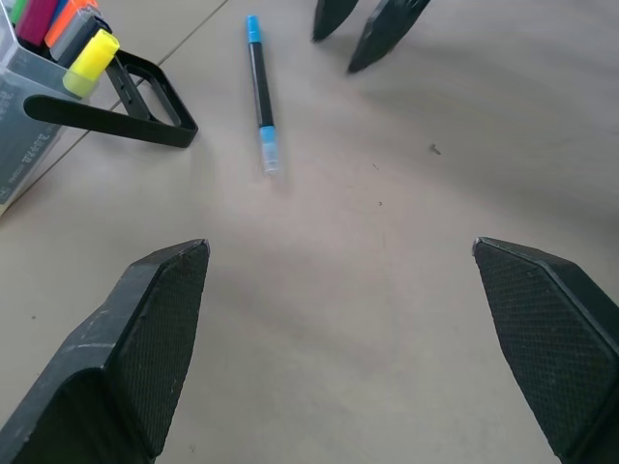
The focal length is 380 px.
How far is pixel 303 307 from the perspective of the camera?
0.601ft

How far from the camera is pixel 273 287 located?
0.189m

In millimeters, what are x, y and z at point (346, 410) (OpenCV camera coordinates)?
(16, 75, 161)

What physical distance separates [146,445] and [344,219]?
153mm

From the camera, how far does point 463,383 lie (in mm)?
163

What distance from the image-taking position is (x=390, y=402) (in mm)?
161

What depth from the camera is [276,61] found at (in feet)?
0.862

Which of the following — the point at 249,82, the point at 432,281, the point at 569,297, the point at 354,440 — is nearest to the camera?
the point at 569,297

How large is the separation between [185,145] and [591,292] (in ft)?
0.711

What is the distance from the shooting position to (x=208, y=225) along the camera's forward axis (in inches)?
8.17

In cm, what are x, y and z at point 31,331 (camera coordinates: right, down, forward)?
(-13.7, 4.8, 18.7)

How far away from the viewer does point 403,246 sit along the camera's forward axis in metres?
0.195

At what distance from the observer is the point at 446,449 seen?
15.2cm

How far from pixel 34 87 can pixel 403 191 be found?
182 millimetres

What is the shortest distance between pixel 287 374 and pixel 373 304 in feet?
0.168

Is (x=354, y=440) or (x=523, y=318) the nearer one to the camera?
(x=523, y=318)

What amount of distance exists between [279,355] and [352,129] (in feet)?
0.453

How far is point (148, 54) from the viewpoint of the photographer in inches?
10.86

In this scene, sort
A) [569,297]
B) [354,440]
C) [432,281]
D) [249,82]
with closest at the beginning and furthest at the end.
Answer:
[569,297], [354,440], [432,281], [249,82]

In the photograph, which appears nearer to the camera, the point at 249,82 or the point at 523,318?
the point at 523,318

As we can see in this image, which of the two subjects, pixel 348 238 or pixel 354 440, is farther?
pixel 348 238

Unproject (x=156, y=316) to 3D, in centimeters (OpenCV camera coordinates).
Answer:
(-2.8, 1.5, 6.9)

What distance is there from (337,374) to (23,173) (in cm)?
19.1
